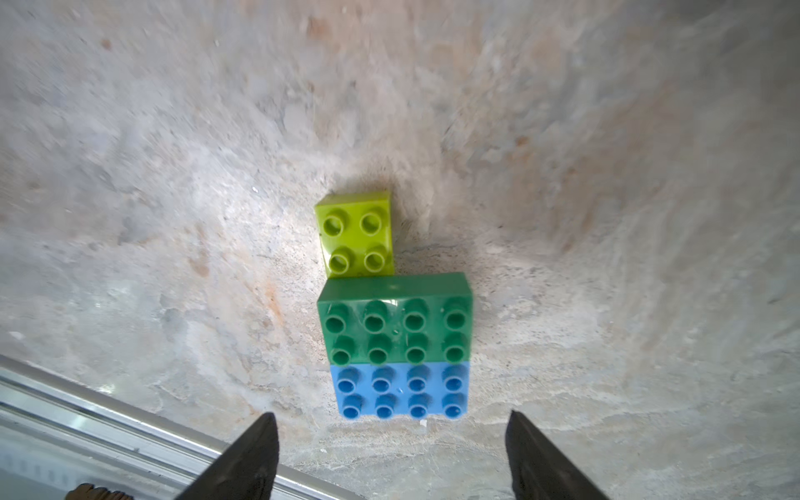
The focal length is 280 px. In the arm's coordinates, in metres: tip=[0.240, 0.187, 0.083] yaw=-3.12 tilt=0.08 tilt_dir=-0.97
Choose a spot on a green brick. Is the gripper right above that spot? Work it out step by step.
Green brick: pixel (387, 318)
Going straight down, the gripper lands at: (393, 355)
Gap right in the image ≈ -0.003 m
Gap up in the image ≈ 0.019 m
Image right, in the arm's axes = (cos(yaw), sin(yaw)) = (cos(-3.12), sin(-3.12)) = (-1.000, -0.022)
Image up, in the arm's axes = (-sin(yaw), cos(yaw)) = (0.022, -1.000)
Move = gap right * image right + gap up * image up = -0.003 * (-1.000, -0.022) + 0.019 * (0.022, -1.000) = (0.003, -0.019) m
New position = tip + move = (0.240, 0.187) + (0.003, -0.019) = (0.243, 0.168) m
Distance to move = sqrt(0.003^2 + (-0.019)^2) = 0.019 m
Lined up (within 0.02 m)? 0.019 < 0.02, so yes
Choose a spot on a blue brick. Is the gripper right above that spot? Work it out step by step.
Blue brick: pixel (393, 389)
Going straight down, the gripper lands at: (393, 355)
Gap right in the image ≈ 0.001 m
Gap up in the image ≈ -0.020 m
Image right, in the arm's axes = (cos(yaw), sin(yaw)) = (cos(-3.12), sin(-3.12)) = (-1.000, -0.022)
Image up, in the arm's axes = (-sin(yaw), cos(yaw)) = (0.022, -1.000)
Move = gap right * image right + gap up * image up = 0.001 * (-1.000, -0.022) + (-0.020) * (0.022, -1.000) = (-0.001, 0.020) m
New position = tip + move = (0.240, 0.187) + (-0.001, 0.020) = (0.239, 0.207) m
Distance to move = sqrt((-0.001)^2 + 0.020^2) = 0.02002 m
Lined up (within 0.02 m)? 0.02002 >= 0.02, so no
